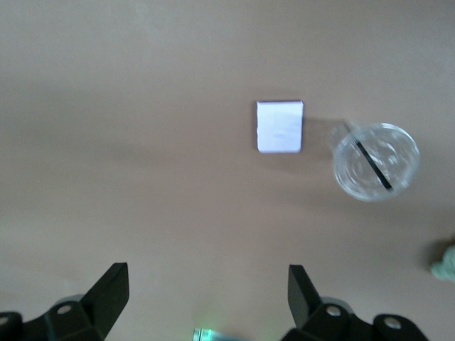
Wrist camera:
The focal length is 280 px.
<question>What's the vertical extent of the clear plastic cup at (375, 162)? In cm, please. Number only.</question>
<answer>17.2</answer>
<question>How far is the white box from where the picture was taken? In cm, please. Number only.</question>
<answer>46.2</answer>
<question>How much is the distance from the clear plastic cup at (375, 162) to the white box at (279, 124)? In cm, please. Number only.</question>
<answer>17.1</answer>
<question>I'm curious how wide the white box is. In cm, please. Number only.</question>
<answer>7.5</answer>
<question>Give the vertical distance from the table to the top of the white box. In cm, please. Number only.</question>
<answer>1.6</answer>
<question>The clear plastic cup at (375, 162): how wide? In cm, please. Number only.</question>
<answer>10.1</answer>
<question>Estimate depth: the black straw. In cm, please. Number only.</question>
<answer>30.9</answer>
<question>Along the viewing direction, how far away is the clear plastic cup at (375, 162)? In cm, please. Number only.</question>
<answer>33.8</answer>
